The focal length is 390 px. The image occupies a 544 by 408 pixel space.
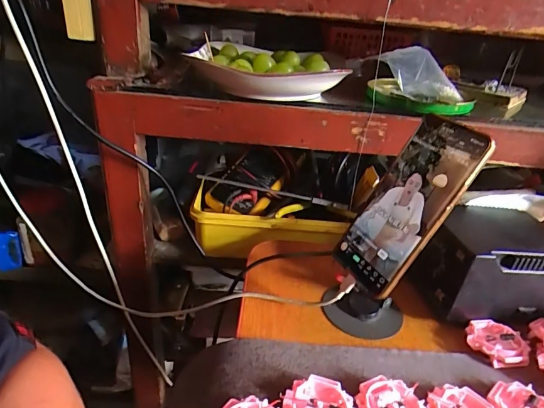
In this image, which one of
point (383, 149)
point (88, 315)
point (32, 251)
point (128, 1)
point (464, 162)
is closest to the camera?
point (464, 162)

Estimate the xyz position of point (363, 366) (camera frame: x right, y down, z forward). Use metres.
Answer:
(0.080, 0.143, 0.346)

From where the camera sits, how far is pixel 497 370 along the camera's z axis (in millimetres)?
356

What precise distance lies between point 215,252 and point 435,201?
0.33m

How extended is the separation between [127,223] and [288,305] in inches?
10.05

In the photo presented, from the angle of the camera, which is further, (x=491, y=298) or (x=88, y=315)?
(x=88, y=315)

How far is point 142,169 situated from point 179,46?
0.24m

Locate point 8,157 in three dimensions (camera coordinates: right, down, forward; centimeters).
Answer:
(-51.1, -9.1, 76.3)

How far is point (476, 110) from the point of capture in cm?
51.0

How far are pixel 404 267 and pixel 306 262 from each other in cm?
14.1

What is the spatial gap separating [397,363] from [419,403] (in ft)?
0.17

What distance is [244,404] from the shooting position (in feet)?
0.94

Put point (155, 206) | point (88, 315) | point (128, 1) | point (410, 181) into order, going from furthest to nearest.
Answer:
point (88, 315) > point (155, 206) > point (128, 1) > point (410, 181)

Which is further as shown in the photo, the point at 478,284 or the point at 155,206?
the point at 155,206

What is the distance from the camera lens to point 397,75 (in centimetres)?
53.8

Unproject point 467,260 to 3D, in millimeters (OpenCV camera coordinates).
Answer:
(186, 53, 374)

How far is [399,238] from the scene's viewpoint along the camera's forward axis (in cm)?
35.2

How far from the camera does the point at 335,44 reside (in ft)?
2.50

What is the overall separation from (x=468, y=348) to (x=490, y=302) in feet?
0.18

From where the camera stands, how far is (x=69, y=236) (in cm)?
67.7

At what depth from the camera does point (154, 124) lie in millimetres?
453

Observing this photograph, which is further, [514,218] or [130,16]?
[514,218]

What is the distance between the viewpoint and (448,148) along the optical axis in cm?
34.0
